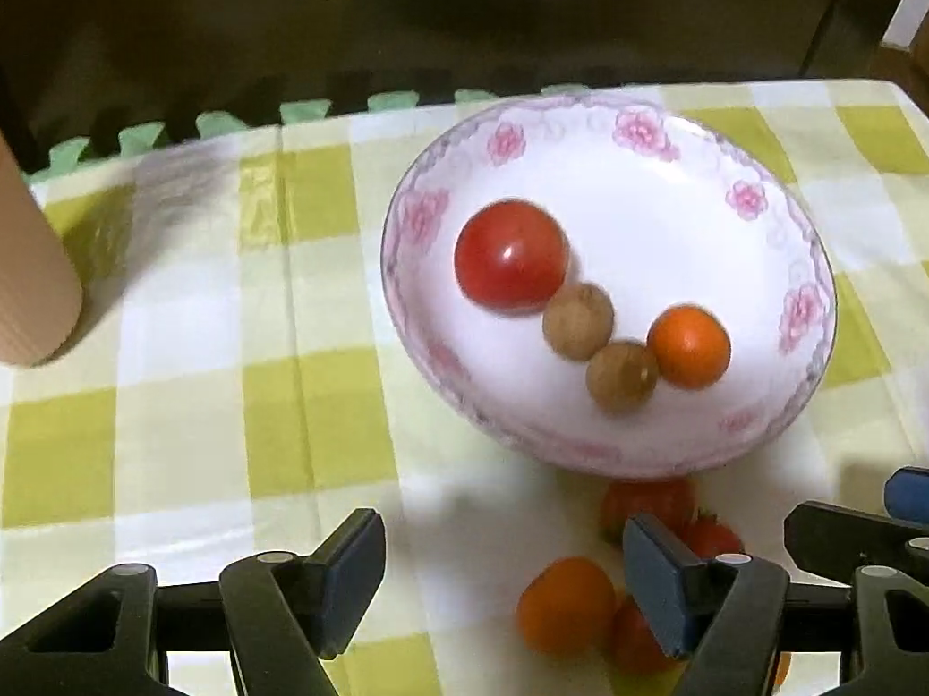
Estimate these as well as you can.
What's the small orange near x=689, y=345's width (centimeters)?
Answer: 2.8
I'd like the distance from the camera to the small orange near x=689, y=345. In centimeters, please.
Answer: 23.3
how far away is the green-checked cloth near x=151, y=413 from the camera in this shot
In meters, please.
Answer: 0.236
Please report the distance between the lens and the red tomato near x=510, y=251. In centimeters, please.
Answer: 23.5
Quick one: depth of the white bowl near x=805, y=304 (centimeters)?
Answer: 25.4
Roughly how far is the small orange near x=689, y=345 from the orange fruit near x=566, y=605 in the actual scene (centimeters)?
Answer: 10.0
